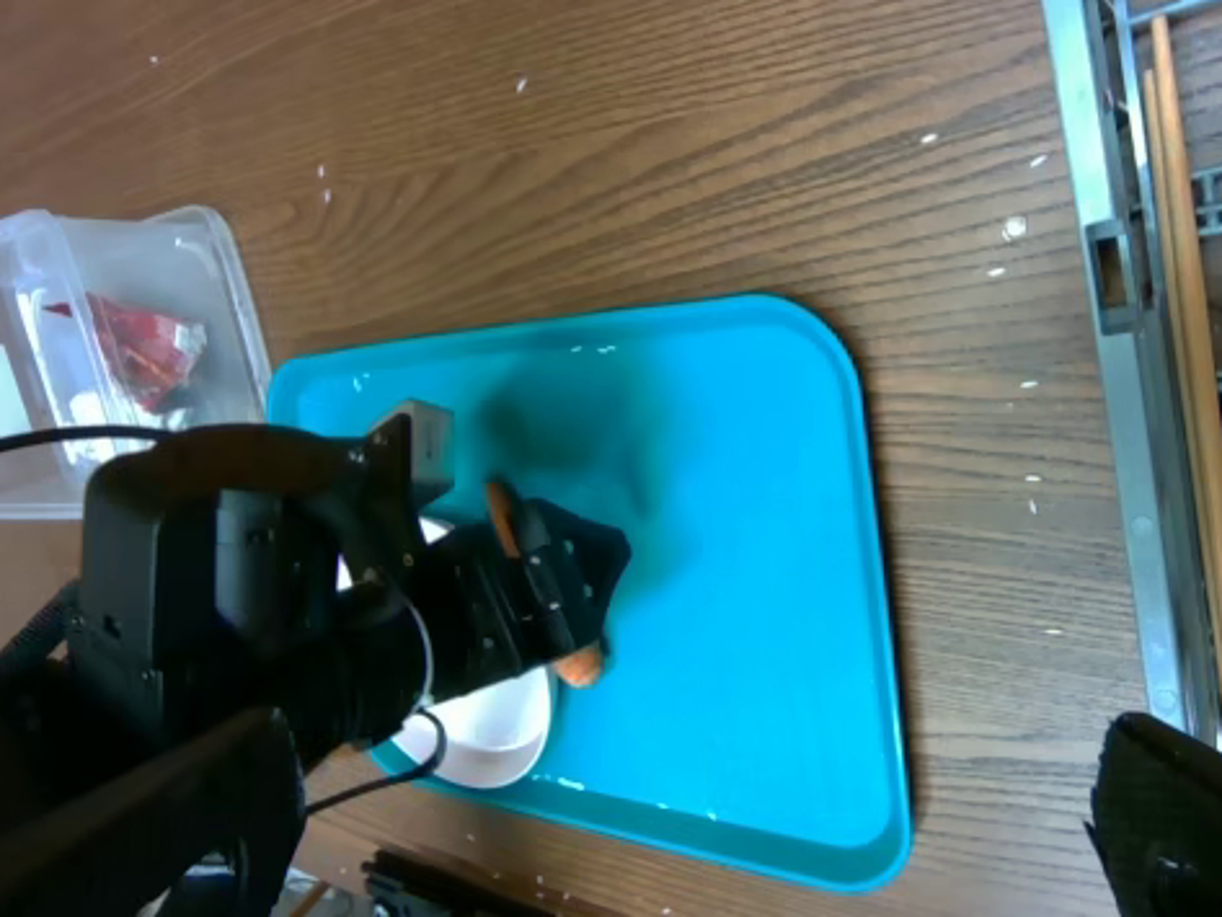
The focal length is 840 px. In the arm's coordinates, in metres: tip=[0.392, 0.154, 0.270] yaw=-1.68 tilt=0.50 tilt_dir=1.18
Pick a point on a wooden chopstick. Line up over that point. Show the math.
Wooden chopstick: at (1171, 166)
Going straight down, the gripper lands at: (1027, 360)
Offset right in the image ≈ 0.039 m
Offset up in the image ≈ 0.072 m
Image right, in the arm's axes = (cos(yaw), sin(yaw)) = (cos(-1.68), sin(-1.68)) = (-0.109, -0.994)
Image up, in the arm's axes = (-sin(yaw), cos(yaw)) = (0.994, -0.109)
Move = offset right * image right + offset up * image up = 0.039 * (-0.109, -0.994) + 0.072 * (0.994, -0.109) = (0.067, -0.047) m
Goal = tip + move = (0.392, 0.154) + (0.067, -0.047) = (0.459, 0.107) m
Length of the move = sqrt(0.067^2 + (-0.047)^2) = 0.082 m
Lined up already (within 0.02 m)? 0.082 >= 0.02, so no
